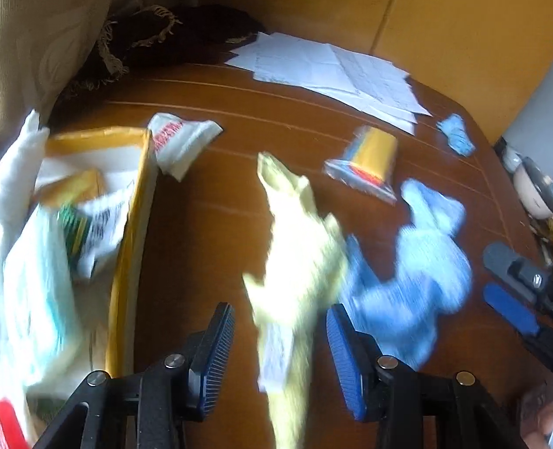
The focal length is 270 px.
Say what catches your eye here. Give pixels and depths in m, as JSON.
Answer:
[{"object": "yellow cloth", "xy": [297, 270], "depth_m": 0.157}, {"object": "blue cloth", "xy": [411, 279], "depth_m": 0.151}, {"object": "yellow box", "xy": [126, 244], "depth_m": 0.125}, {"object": "small blue rag", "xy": [455, 139], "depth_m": 0.336}, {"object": "small wrapped pack", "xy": [367, 160], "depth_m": 0.233}]

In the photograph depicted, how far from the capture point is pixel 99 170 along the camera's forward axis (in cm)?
18.8

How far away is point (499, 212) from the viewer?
29.1cm

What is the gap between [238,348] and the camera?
14.8cm

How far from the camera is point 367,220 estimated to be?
0.224m

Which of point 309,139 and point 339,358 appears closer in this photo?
point 339,358

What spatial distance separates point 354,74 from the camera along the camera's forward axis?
403 mm

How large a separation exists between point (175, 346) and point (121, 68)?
1.218 feet

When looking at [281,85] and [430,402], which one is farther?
[281,85]

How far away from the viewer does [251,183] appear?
0.222 metres

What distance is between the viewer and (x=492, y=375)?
0.157 m

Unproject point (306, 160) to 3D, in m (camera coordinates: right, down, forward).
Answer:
(0.028, -0.061, 0.251)

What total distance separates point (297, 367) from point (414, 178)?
9.60 inches

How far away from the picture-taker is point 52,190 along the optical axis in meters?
0.144

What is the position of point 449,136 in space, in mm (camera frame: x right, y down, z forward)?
(272, -143, 348)

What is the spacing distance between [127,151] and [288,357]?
18.2 cm

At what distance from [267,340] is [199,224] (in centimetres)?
9.8
